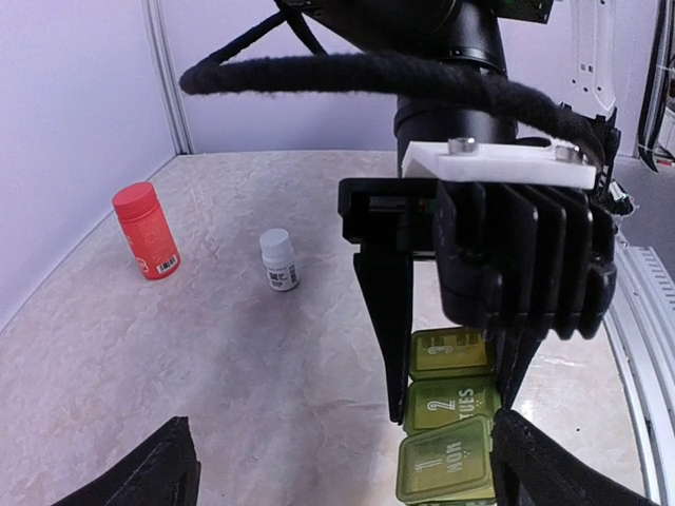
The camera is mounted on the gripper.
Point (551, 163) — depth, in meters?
Estimated at 0.07 meters.
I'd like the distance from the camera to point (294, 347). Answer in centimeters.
It's about 32 centimeters away.
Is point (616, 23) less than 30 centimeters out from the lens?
No.
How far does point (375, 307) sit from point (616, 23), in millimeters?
Somewhere around 744 millimeters.
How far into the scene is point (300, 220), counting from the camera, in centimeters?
Approximately 48 centimeters.
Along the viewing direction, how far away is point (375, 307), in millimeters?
Around 139 millimeters.
